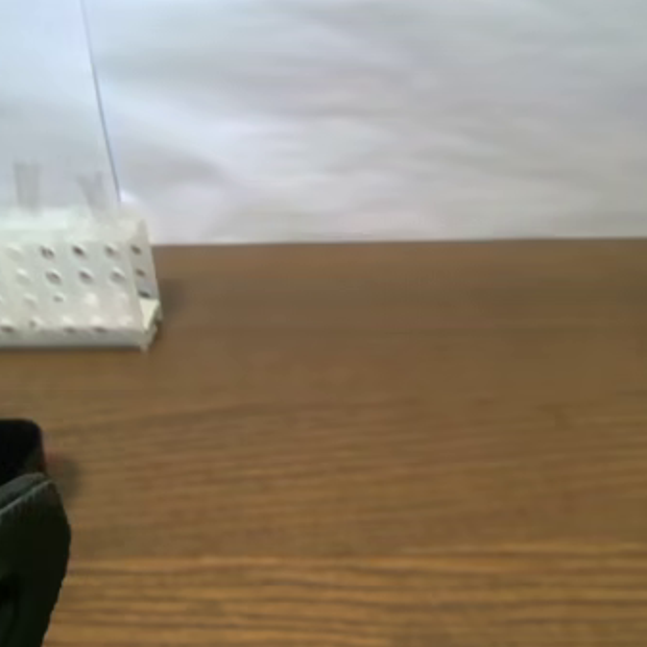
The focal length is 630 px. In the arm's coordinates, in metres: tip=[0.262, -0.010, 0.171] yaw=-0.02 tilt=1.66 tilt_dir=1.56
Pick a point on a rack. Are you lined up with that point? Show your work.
Rack: at (16, 281)
Spot straight below the gripper: below the picture
Offset right in the picture ≈ -0.271 m
Offset up in the picture ≈ 0.305 m
Picture right, in the arm's axes = (cos(yaw), sin(yaw)) = (cos(-0.02), sin(-0.02)) = (1.000, -0.020)
Picture up, in the arm's axes = (-sin(yaw), cos(yaw)) = (0.020, 1.000)
Move = offset right × picture right + offset up × picture up = -0.271 × (1.000, -0.020) + 0.305 × (0.020, 1.000) = (-0.265, 0.310) m
New position = tip + move = (0.262, -0.010) + (-0.265, 0.310) = (-0.003, 0.300) m
Distance to move = √((-0.265)² + 0.310²) = 0.408 m
Lined up (within 0.02 m)? 0.408 ≥ 0.02, so no
